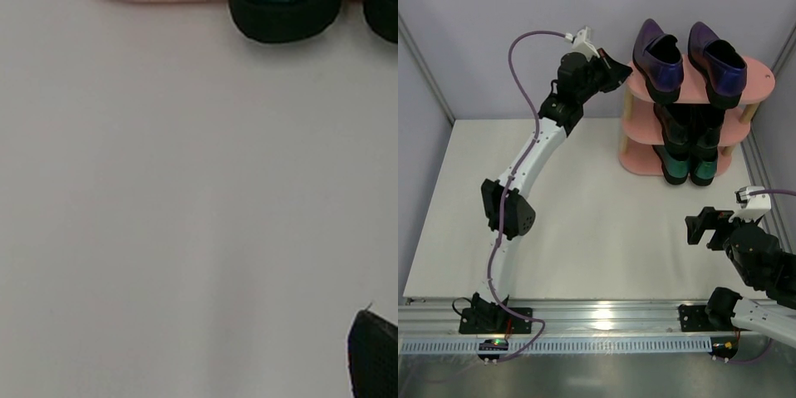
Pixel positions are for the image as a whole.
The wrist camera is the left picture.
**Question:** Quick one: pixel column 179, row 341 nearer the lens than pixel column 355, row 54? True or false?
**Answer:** true

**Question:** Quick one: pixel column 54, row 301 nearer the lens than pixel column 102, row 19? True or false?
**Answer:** true

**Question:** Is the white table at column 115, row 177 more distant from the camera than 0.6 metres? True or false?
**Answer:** false

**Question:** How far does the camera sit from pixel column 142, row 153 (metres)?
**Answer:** around 0.464 metres

